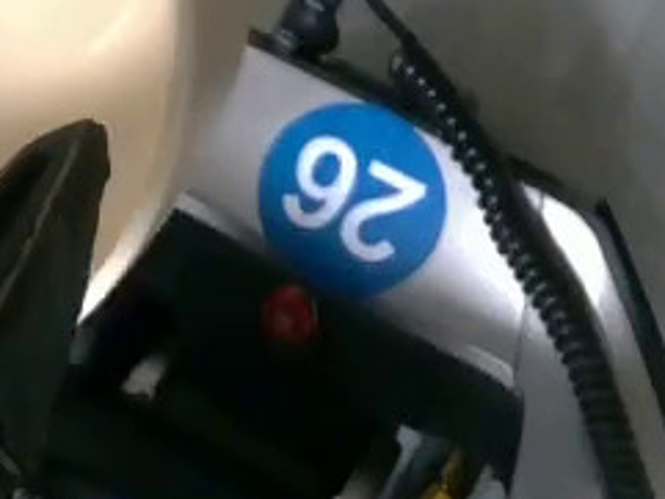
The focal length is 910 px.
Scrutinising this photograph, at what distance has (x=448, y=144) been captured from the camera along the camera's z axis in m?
0.431

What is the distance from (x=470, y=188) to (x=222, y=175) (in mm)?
130

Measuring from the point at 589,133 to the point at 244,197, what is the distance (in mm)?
281

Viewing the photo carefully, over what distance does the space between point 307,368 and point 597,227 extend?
6.89 inches

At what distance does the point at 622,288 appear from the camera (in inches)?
17.24

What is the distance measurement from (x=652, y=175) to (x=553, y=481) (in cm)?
25.4

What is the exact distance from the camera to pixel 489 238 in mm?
430

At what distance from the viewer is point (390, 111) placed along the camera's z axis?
0.445m

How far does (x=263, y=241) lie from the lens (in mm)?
481

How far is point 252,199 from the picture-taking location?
475 mm

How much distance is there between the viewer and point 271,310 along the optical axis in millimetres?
488

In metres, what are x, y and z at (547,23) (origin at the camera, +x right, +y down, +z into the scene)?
(0.151, -0.158, 0.612)

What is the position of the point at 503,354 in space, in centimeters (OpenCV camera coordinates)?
(8.7, 5.2, 45.7)

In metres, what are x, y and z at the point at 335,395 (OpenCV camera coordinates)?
(0.003, 0.079, 0.505)

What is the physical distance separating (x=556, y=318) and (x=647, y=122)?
0.246 meters

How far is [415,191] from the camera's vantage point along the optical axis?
44.8cm

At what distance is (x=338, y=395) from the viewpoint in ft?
1.653
